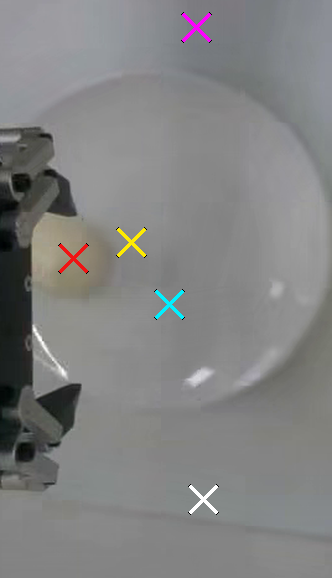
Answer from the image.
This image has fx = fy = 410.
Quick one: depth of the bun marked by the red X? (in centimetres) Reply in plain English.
Somewhere near 38.7 centimetres.

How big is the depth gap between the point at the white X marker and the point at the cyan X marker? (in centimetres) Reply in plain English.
Estimated 6.9 centimetres.

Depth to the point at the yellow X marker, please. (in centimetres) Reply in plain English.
The depth is 38.2 centimetres.

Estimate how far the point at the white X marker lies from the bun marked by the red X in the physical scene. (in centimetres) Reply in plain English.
I'd say 30.8 centimetres.

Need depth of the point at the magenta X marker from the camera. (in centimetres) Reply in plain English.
Roughly 33.0 centimetres.

